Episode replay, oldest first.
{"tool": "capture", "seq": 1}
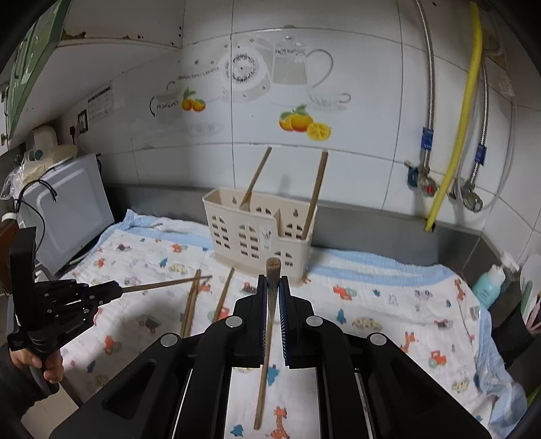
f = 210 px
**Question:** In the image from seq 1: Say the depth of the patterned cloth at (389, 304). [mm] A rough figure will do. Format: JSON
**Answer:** {"value_mm": 325}

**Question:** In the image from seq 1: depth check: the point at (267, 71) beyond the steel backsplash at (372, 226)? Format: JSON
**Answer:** {"value": false}

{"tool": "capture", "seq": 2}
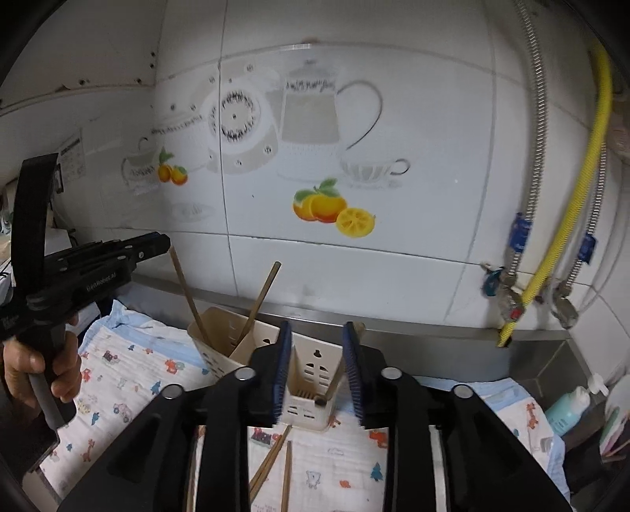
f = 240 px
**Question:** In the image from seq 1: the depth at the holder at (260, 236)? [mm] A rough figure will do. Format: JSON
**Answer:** {"value_mm": 337}

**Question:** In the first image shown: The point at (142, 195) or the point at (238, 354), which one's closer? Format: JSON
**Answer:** {"value": "point at (238, 354)"}

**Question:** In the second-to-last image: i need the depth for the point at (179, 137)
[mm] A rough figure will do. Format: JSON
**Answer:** {"value_mm": 430}

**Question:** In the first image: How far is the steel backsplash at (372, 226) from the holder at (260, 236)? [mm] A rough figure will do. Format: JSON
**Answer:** {"value_mm": 240}

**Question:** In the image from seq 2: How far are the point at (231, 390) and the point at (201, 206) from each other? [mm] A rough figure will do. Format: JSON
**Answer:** {"value_mm": 313}

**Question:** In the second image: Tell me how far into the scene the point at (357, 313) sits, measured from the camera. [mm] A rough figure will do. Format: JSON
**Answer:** {"value_mm": 353}

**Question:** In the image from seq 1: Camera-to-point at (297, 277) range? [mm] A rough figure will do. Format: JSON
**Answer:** {"value_mm": 367}

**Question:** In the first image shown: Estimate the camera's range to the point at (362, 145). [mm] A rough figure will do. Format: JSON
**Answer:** {"value_mm": 345}

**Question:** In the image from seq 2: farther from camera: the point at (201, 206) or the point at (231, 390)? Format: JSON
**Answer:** {"value": "point at (201, 206)"}

